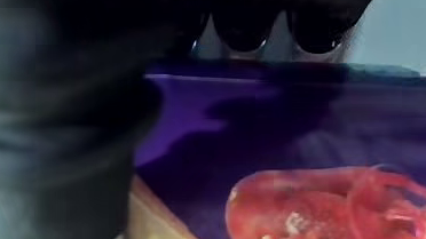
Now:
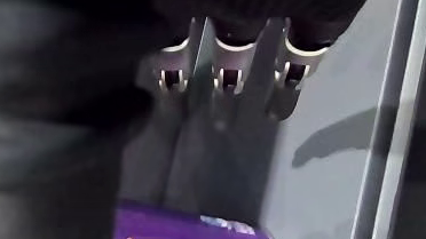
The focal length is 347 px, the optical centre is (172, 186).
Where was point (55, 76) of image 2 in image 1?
on the gripper
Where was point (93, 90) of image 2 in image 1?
on the gripper
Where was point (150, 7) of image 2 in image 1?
on the gripper
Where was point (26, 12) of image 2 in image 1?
on the gripper
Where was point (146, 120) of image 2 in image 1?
on the gripper
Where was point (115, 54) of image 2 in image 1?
on the gripper
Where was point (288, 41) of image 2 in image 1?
on the gripper
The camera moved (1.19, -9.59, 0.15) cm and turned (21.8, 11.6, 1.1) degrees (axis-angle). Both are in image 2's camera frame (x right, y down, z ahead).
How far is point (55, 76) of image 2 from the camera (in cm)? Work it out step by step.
Same point in image 1: it moves with the camera, so can't triangulate
Depth by eye ~ 4.8 cm
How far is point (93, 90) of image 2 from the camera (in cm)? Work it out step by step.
Same point in image 1: it moves with the camera, so can't triangulate
Depth by eye ~ 5.3 cm
